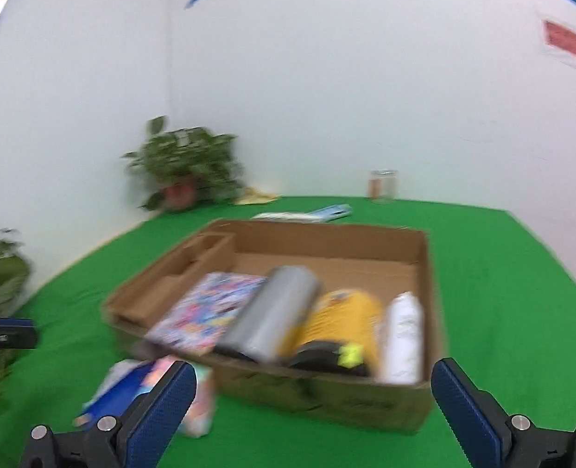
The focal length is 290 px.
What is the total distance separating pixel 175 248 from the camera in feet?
1.693

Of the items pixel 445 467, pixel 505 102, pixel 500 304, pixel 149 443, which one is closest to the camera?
pixel 149 443

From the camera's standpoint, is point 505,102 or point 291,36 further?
point 291,36

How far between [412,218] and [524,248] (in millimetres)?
341

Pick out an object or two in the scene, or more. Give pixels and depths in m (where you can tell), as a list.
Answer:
- potted plant [187,169]: 1.019 m
- small glass jar [381,185]
- colourful book [210,308]: 0.388 m
- white bottle [402,336]: 0.276 m
- blue box [117,392]: 0.236 m
- silver cylinder [274,317]: 0.283 m

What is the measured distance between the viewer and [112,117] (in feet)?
2.928

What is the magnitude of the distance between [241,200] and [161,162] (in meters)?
0.357

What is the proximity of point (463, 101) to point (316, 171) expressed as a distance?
2.085 feet

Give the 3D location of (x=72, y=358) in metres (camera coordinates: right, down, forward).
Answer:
(-0.379, 0.191, 0.352)

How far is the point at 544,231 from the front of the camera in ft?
2.741

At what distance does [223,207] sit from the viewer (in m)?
1.095

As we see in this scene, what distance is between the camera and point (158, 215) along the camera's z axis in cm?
115.9

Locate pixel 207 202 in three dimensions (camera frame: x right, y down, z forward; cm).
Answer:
(-34.9, -14.2, 120.4)

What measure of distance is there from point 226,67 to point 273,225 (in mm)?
857

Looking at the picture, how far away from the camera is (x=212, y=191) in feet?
3.754

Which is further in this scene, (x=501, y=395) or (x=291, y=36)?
(x=291, y=36)

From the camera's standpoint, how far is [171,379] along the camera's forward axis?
8.2cm

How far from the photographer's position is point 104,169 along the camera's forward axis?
90.3 centimetres
